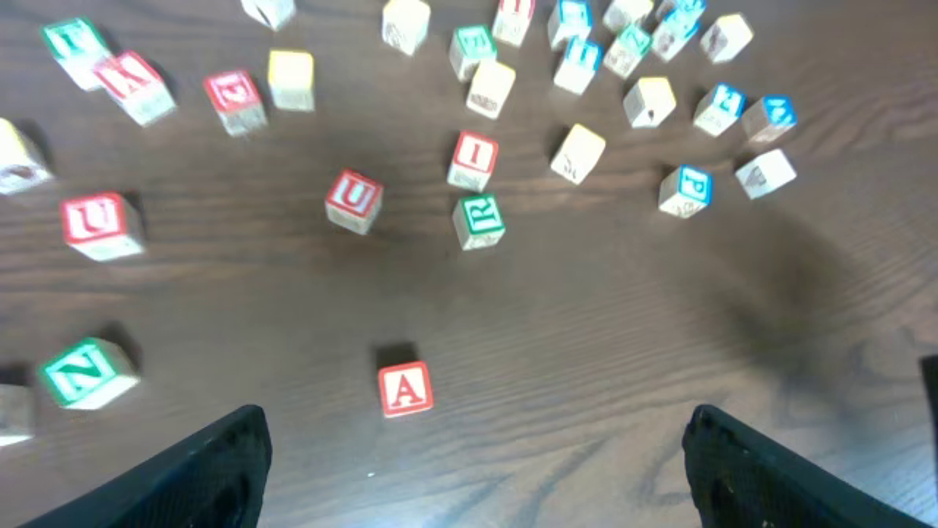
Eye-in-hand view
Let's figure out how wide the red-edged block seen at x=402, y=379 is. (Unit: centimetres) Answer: 3.1 cm
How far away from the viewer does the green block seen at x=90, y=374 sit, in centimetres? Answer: 26.3 cm
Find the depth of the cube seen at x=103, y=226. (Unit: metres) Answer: 0.289 m
